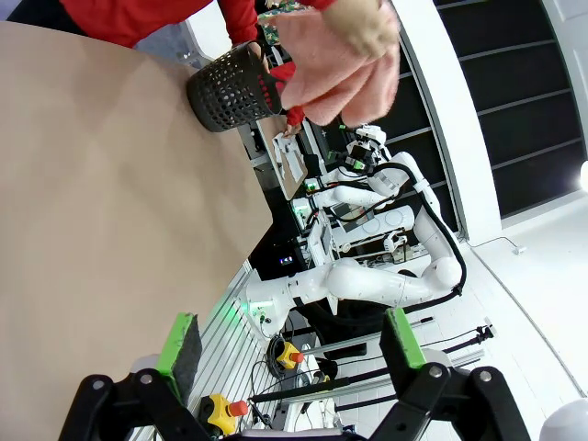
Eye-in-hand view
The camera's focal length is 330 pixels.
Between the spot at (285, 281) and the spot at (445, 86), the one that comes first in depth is the spot at (285, 281).
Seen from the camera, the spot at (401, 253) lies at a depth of 3259 mm.
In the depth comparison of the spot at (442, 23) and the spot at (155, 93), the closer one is the spot at (155, 93).
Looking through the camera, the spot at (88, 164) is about 432 mm away.
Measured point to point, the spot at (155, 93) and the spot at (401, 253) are 2998 mm apart.
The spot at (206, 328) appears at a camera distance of 846 mm.
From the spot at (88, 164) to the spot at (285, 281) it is 785 mm.
